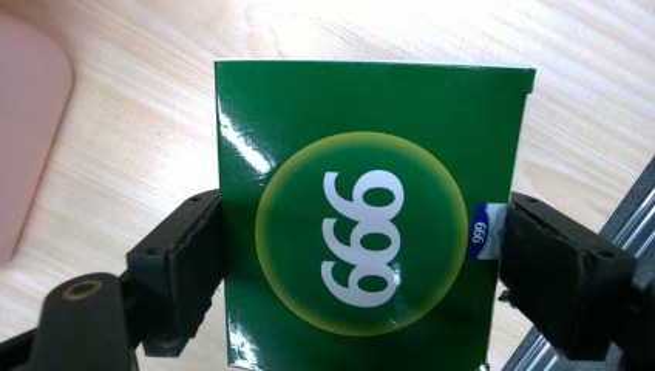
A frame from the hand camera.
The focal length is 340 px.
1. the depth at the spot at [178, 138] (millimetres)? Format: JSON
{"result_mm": 184}
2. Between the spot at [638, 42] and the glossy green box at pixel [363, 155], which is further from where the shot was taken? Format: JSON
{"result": "spot at [638, 42]"}
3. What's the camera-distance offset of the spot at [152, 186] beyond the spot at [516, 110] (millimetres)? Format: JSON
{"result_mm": 115}
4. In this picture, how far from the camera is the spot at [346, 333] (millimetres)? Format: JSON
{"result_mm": 89}
